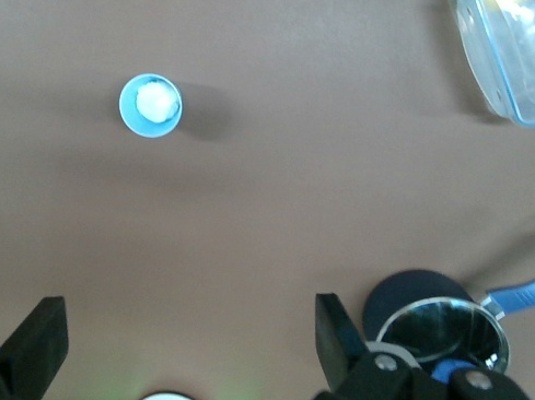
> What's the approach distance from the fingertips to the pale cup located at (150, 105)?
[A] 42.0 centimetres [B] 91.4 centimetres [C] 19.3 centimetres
[A] 42.0 centimetres
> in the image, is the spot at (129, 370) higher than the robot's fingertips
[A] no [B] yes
[A] no
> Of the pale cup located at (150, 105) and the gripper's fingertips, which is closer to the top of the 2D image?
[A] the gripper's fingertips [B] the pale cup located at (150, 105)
[B] the pale cup located at (150, 105)
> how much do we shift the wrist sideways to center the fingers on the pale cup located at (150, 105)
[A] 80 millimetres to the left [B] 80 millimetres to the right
[A] 80 millimetres to the left
